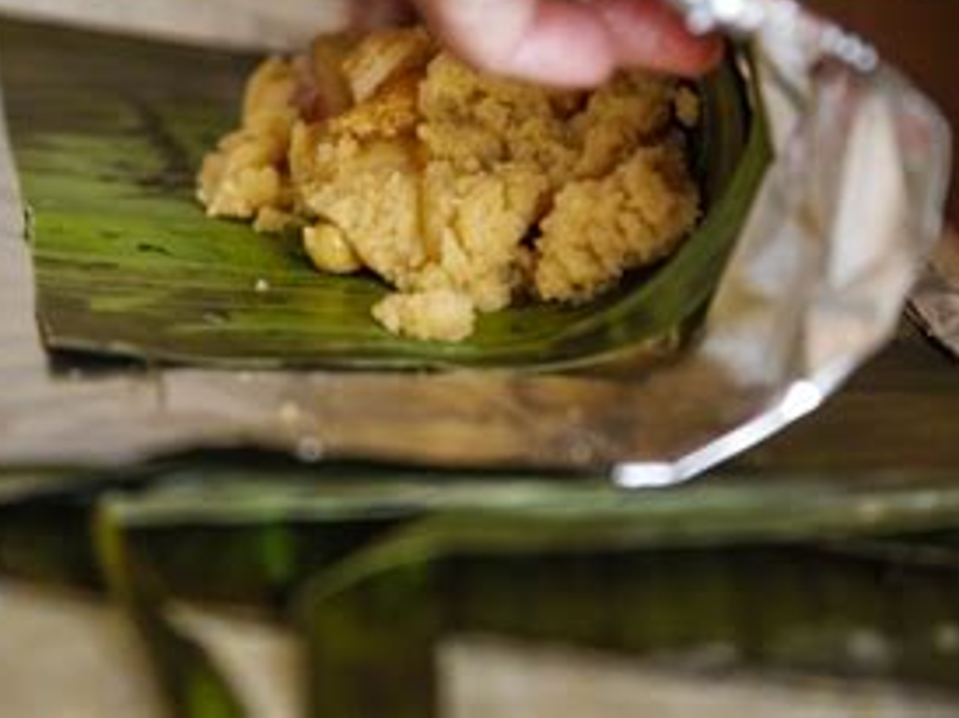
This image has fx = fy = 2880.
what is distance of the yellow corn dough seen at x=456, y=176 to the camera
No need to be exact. Roughly 60 cm from the viewpoint.
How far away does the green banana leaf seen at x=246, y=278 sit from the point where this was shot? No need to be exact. 61 cm, roughly.
